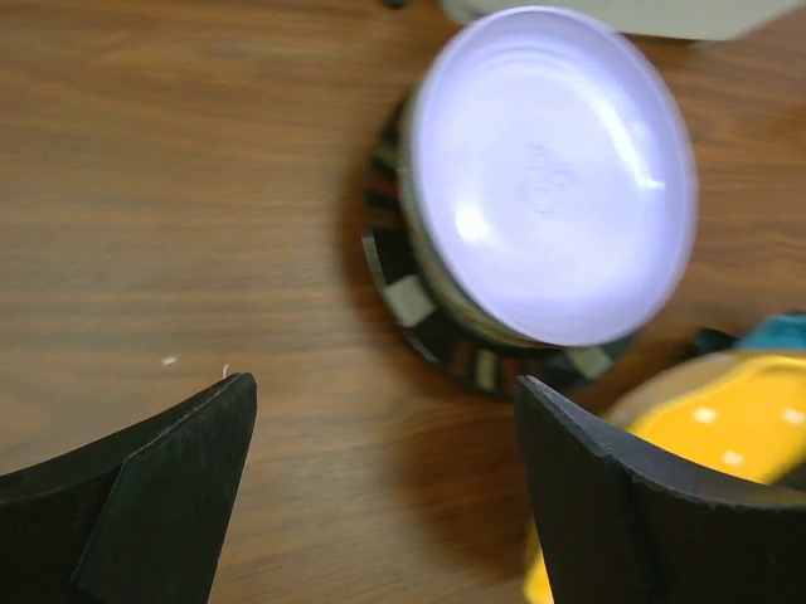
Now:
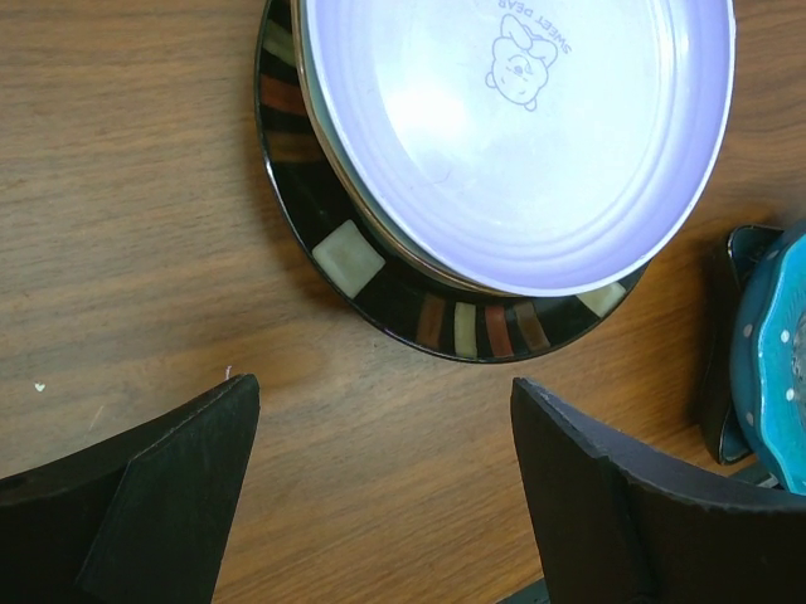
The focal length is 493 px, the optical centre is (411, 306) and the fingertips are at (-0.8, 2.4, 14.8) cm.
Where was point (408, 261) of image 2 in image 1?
[453, 307]
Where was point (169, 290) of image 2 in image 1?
[272, 306]
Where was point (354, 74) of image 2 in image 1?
[434, 177]
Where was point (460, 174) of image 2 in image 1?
[497, 255]
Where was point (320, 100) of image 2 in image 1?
[412, 189]
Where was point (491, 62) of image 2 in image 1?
[524, 182]
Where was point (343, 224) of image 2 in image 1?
[409, 275]
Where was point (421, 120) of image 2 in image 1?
[474, 213]
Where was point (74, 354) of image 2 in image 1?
[197, 341]
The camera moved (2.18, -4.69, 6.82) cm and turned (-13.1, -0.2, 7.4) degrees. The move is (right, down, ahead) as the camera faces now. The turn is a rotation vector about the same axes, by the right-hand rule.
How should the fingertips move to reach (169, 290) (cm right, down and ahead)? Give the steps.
Same point in image 1: (272, 306)
Lens distortion: small
Corrected for the turn = (272, 306) rotated by (13.1, 0.2, -7.4) degrees = (265, 210)
Shift in x = 265 - 169 = 96 px
Pixels from centre = 265 - 411 = -146 px
Depth = (focal length * move right - pixels from centre * move ahead) / shift = (493 * 2.18 - (-146) * 6.82) / 96 = (1074.74 - (-995.72)) / 96 = 2070.46 / 96 = 21.6 cm
Right of the camera = (x - centre x) * depth / focal length = (169 - 411) * 21.6 / 493 = -10.6 cm
Down from the camera = (y - centre y) * depth / focal length = (290 - 306) * 21.6 / 493 = -0.7 cm
Offset = (right, down, depth) - fingertips = (-10.6, -0.7, 21.6) - (-0.8, 2.4, 14.8) = (-9.8, -3.1, 6.8) cm
Would closing now pinch that exact spot? no
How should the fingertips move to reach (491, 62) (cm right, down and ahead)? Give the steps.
Same point in image 1: (524, 182)
Lens distortion: small
Corrected for the turn = (524, 182) rotated by (13.1, 0.2, -7.4) degrees = (510, 37)
Shift in y = 37 - 62 = -25 px
Pixels from centre = 37 - 306 = -269 px
Depth = (focal length * move down - pixels from centre * move ahead) / shift = (493 * (-4.69) - (-269) * 6.82) / (-25) = (-2312.17 - (-1834.58)) / (-25) = -477.59 / (-25) = 19.1 cm
Right of the camera = (x - centre x) * depth / focal length = (491 - 411) * 19.1 / 493 = 3.1 cm
Down from the camera = (y - centre y) * depth / focal length = (62 - 306) * 19.1 / 493 = -9.5 cm
Offset = (right, down, depth) - fingertips = (3.1, -9.5, 19.1) - (-0.8, 2.4, 14.8) = (3.9, -11.9, 4.3) cm
Would closing now pinch that exact spot? no
